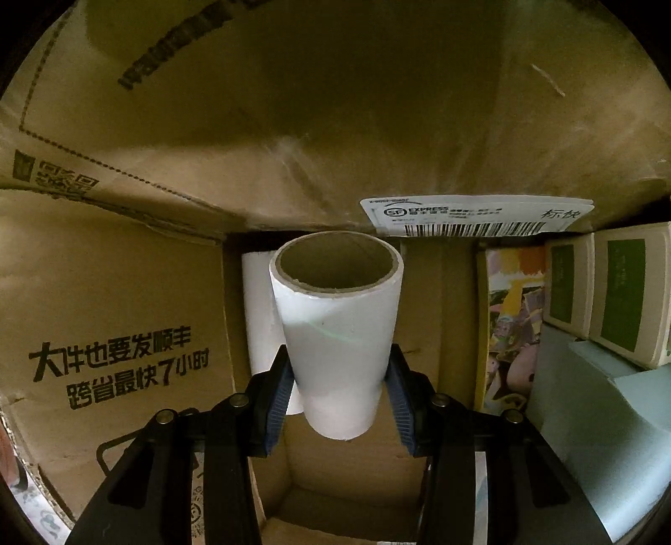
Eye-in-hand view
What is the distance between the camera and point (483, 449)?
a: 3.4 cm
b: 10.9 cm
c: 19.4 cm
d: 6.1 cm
d
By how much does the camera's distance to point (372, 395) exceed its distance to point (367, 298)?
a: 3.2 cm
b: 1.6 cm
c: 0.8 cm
a
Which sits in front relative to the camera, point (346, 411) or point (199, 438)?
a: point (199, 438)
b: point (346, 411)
a
